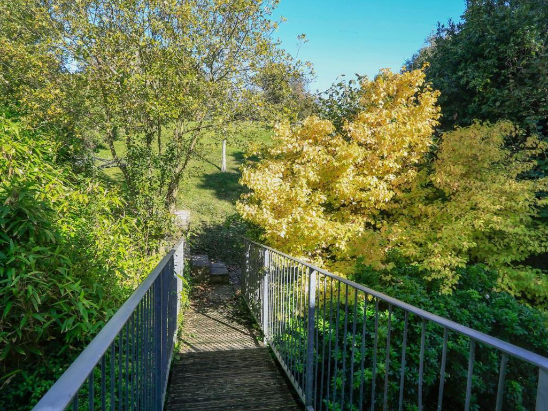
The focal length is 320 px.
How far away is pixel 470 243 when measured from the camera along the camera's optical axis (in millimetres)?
4677

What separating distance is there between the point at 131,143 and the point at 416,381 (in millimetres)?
5353

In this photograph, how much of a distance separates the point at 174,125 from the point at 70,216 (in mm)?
3042

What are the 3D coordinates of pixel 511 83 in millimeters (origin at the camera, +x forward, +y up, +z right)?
(6665, 2461, 4792)

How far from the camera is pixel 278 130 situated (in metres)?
5.45

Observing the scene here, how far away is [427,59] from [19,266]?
1067 cm

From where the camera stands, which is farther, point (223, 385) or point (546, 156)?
point (546, 156)

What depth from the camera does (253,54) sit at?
5.88 meters

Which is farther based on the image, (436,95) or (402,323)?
(436,95)

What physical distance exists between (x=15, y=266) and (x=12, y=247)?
18 centimetres

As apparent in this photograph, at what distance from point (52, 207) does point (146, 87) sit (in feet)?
8.18

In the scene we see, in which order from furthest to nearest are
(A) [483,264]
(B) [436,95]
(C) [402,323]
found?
(B) [436,95] → (A) [483,264] → (C) [402,323]

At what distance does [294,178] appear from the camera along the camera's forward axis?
558cm

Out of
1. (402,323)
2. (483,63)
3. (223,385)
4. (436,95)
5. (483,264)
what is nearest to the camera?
(223,385)

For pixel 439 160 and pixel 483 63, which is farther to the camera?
pixel 483 63

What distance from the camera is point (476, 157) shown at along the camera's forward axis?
5213 millimetres

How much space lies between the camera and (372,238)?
491 cm

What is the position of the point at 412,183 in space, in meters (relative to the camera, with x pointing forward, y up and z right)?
(5.70, 0.39, 2.42)

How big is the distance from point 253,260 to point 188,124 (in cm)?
295

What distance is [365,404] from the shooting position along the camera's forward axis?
10.9 ft

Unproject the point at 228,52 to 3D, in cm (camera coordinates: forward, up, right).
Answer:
(574, 271, -81)

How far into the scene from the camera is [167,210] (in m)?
5.58

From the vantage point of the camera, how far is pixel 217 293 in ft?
22.7
